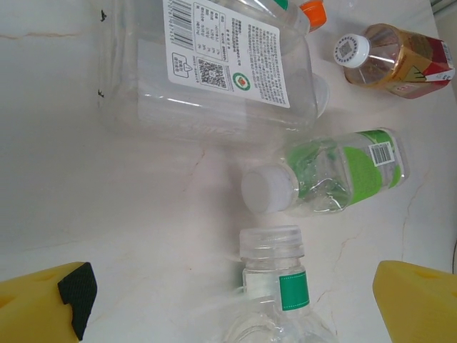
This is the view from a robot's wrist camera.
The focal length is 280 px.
If a photographer sorted just the amber bottle at pixel (x=400, y=57) and the white printed label at pixel (x=214, y=71) into near and far layers, would the white printed label at pixel (x=214, y=71) go in the background or the foreground?
=> The foreground.
If the camera may only move in a straight line, which of the amber bottle at pixel (x=400, y=57) or the white printed label at pixel (x=214, y=71) is the longer trip to bump?
=> The amber bottle.
If you spun the picture half a turn, which of the white printed label at pixel (x=214, y=71) or the green-labelled bottle at pixel (x=335, y=171) would sit lower in the frame?
=> The white printed label.
If the white printed label at pixel (x=214, y=71) started tipping sideways toward the green-labelled bottle at pixel (x=335, y=171), which side of the white printed label at pixel (x=214, y=71), right or left as the camera sees it, would need a brace?
=> Right.
Does a push to the left in the image carry the white printed label at pixel (x=214, y=71) toward or away from the amber bottle at pixel (x=400, y=57)?
=> Away from.
Would shoving the amber bottle at pixel (x=400, y=57) rightward bring it closer to the middle of the picture?
=> No.
